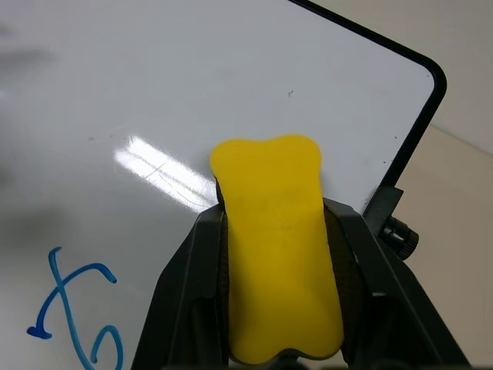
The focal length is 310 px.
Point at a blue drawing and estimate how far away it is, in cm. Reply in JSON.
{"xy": [69, 312], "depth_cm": 10.1}
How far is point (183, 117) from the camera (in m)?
0.12
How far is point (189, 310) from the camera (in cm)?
5.9
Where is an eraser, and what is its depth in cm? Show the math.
Location: (277, 246)
Edge pixels: (265, 140), (288, 348)
Apparent span = sqrt((288 - 265)^2 + (348 - 140)^2) = 209 px
Real span: about 6.3 cm
Depth = focal length * real span / apparent span = 310 * 6.3 / 209 = 9.3 cm
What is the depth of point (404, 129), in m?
0.12
